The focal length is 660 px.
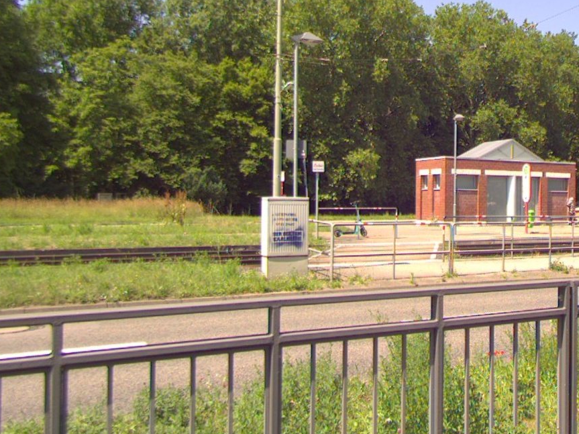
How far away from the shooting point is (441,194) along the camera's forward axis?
104 ft

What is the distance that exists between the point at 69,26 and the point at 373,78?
28.5 meters

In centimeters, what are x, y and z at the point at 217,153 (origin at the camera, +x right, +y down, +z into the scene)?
(-560, -497, 5634)

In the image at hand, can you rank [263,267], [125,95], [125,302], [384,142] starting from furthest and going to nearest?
[384,142] → [125,95] → [263,267] → [125,302]

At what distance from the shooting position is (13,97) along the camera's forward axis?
46.7 m

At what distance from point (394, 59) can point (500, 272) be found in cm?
5173

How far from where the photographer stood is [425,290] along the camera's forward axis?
1124 centimetres

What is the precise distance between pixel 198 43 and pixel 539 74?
33761mm

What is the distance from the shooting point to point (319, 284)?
11332mm

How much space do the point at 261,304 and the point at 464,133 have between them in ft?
222

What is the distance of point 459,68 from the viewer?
216ft

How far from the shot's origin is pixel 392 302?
32.5 feet

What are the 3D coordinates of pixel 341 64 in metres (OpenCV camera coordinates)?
(4.30, -12.05, 54.25)

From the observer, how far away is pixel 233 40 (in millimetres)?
59421

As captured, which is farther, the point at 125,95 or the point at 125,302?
the point at 125,95

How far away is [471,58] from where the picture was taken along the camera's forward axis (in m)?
64.1

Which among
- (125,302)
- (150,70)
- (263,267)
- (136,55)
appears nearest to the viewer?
(125,302)

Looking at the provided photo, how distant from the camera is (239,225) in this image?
25199 millimetres

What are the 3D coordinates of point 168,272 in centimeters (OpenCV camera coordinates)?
(-190, 87, 1158)

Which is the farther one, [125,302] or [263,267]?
[263,267]

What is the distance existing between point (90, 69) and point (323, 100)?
2059 centimetres

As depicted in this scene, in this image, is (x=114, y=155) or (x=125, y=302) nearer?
(x=125, y=302)

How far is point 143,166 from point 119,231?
2882 centimetres
